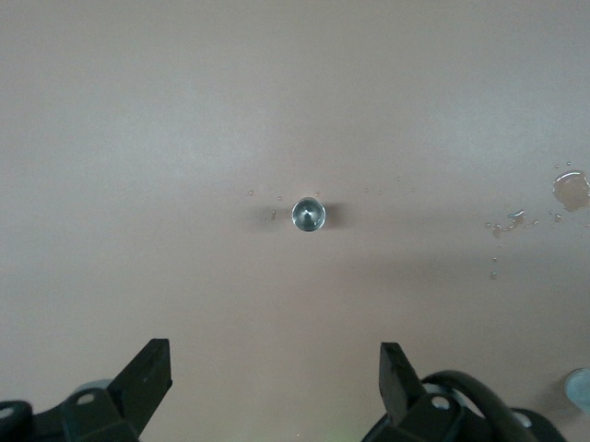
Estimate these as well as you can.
[request] Checking: how far is the spill from my camera right now? Roughly is fine.
[reply] 617 millimeters
[request] Could you tell me the width of the jigger? Roughly is fine.
[reply] 48 millimeters
[request] How far from the spill located at (x=572, y=189) is the jigger located at (x=309, y=215)? Roughly is fine.
[reply] 475 millimeters
